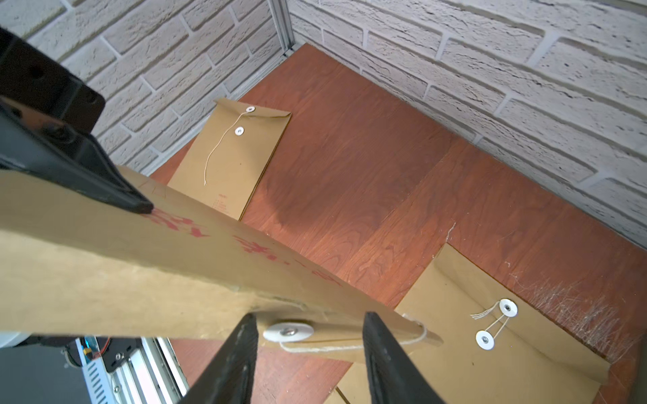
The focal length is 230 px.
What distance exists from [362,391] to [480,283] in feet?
0.83

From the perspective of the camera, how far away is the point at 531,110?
0.35 metres

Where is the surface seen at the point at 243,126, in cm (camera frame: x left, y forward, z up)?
(18.0, 59.6, 17.5)

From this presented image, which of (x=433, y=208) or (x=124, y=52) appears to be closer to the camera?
(x=433, y=208)

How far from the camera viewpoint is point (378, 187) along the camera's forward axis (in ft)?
1.55

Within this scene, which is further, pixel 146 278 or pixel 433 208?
pixel 433 208

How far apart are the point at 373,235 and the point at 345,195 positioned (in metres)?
0.10

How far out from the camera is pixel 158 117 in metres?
0.60

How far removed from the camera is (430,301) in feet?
1.25

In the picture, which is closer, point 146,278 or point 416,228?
point 146,278

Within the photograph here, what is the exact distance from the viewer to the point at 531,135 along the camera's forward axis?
375 millimetres

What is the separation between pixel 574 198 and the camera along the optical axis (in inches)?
15.34

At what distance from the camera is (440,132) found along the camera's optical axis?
0.49 metres

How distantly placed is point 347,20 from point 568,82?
41.5cm

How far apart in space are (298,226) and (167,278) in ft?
1.30

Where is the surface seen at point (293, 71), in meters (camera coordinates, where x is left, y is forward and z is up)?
(0.052, 0.643, 0.334)

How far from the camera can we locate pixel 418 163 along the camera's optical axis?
477 millimetres

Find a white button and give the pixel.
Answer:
[288, 331]
